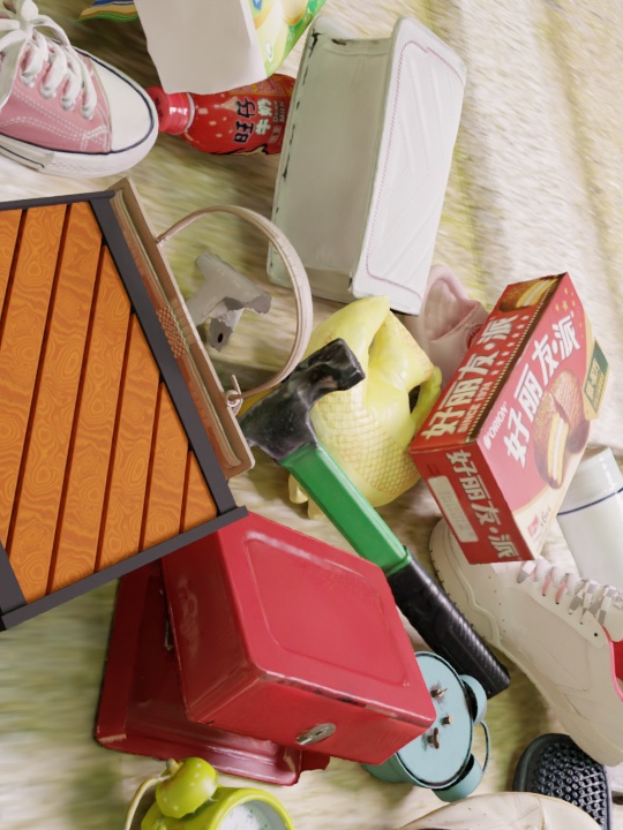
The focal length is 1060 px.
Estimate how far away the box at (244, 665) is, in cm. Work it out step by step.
Endpoints: (96, 714), (435, 712)
Physical size ≈ 19.6 cm
Size in pixels = √((435 − 96)² + (714 − 712)²) = 339 px
Distance from the camera = focal length × physical size ÷ size in pixels = 1060 × 19.6 ÷ 339 = 61.3 cm
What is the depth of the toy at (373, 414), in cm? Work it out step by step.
Endpoints: (373, 296), (373, 506)
Physical size ≈ 14.9 cm
Size in pixels = 506 − 296 = 210 px
Distance from the camera = focal length × physical size ÷ size in pixels = 1060 × 14.9 ÷ 210 = 75.2 cm
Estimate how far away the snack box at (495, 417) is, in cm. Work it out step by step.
Endpoints: (571, 279), (456, 543)
Physical size ≈ 22.3 cm
Size in pixels = √((571 − 456)² + (543 − 279)²) = 288 px
Distance from the camera = focal length × physical size ÷ size in pixels = 1060 × 22.3 ÷ 288 = 82.1 cm
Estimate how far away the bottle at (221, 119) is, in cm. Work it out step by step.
Endpoints: (147, 92), (292, 92)
Physical size ≈ 10.4 cm
Size in pixels = 292 − 147 = 145 px
Distance from the camera = focal length × physical size ÷ size in pixels = 1060 × 10.4 ÷ 145 = 76.0 cm
